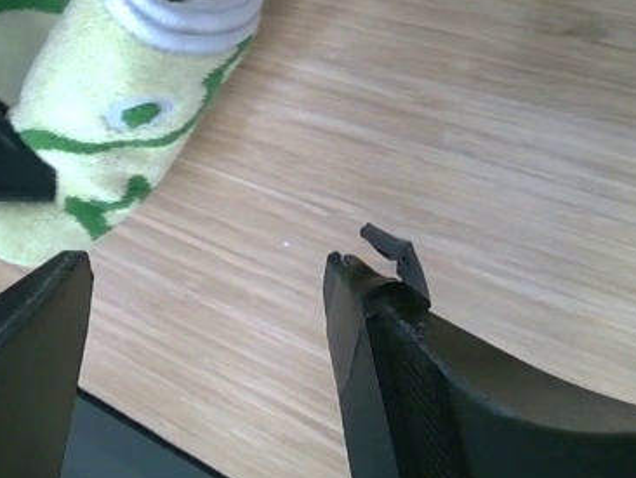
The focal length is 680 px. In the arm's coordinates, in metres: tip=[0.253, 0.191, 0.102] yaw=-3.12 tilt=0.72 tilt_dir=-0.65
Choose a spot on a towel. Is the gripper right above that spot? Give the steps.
Towel: at (105, 28)
Where the gripper would land: (369, 135)
Gap right in the image ≈ -0.057 m
Gap up in the image ≈ 0.037 m
Image right, in the arm's axes = (cos(yaw), sin(yaw)) = (cos(-3.12), sin(-3.12)) = (-1.000, -0.022)
Image up, in the arm's axes = (-sin(yaw), cos(yaw)) = (0.022, -1.000)
Move = gap right × image right + gap up × image up = -0.057 × (-1.000, -0.022) + 0.037 × (0.022, -1.000) = (0.058, -0.036) m
Goal = tip + move = (0.253, 0.191) + (0.058, -0.036) = (0.311, 0.155) m
Length of the move = √(0.058² + (-0.036)²) = 0.068 m
Lined up (within 0.02 m)? 0.068 ≥ 0.02, so no
